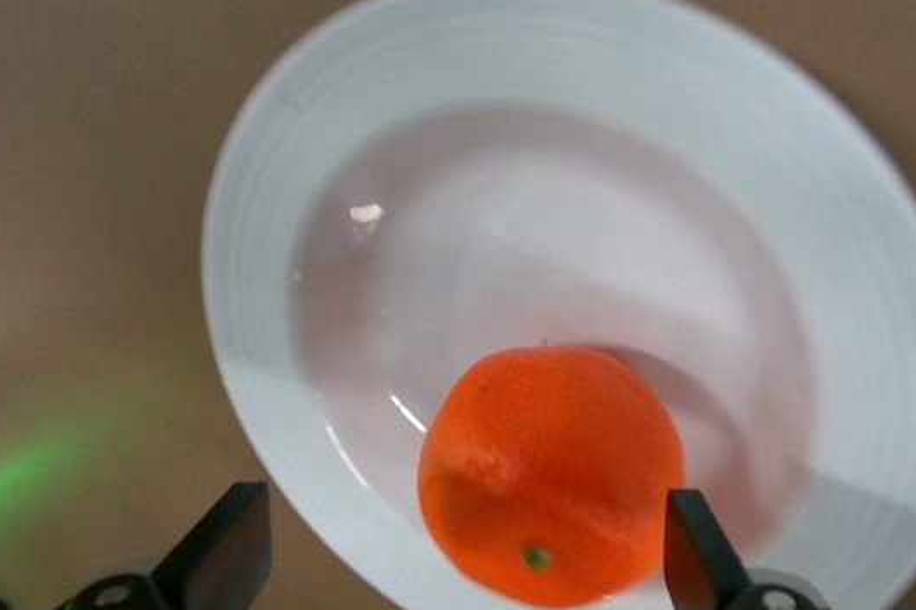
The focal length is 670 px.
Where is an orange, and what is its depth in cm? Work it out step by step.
Position in the image: (549, 477)
Opposite edges: (516, 600), (585, 348)
Size in the image = √((585 - 516)² + (600 - 348)²) = 261 px
Physical size ≈ 6.5 cm
Depth = focal length · physical size / size in the image = 670 · 6.5 / 261 = 16.7 cm
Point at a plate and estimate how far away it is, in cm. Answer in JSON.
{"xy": [366, 75], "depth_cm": 17.9}
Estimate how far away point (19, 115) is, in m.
0.279
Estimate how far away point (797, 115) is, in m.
0.143
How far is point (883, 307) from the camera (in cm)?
15.1
